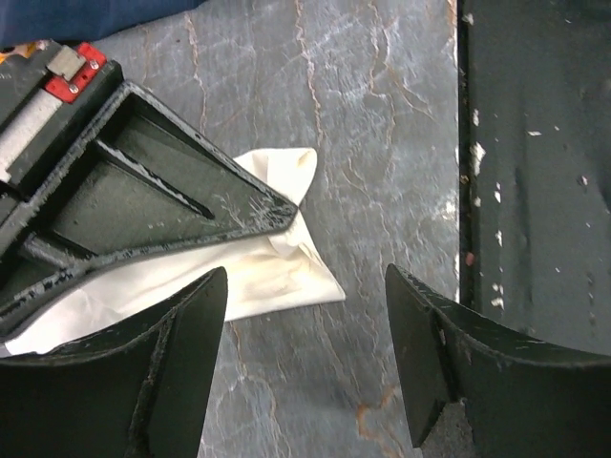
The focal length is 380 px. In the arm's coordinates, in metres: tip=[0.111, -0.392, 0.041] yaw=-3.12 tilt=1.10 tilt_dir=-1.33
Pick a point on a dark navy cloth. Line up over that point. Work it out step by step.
Dark navy cloth: at (29, 21)
Going straight down, the gripper lands at: (328, 279)
Offset right in the picture ≈ -0.200 m
Offset up in the picture ≈ 0.175 m
Picture right, in the arm's axes = (cos(yaw), sin(yaw)) = (cos(-3.12), sin(-3.12)) = (-1.000, -0.022)
Picture up, in the arm's axes = (-sin(yaw), cos(yaw)) = (0.022, -1.000)
Move = offset right · picture right + offset up · picture up = -0.200 · (-1.000, -0.022) + 0.175 · (0.022, -1.000) = (0.204, -0.171) m
Goal = tip + move = (0.111, -0.392) + (0.204, -0.171) = (0.315, -0.563) m
Length of the move = √(0.204² + (-0.171)²) = 0.266 m
Lined up to begin with (within 0.02 m)? 0.266 ≥ 0.02, so no
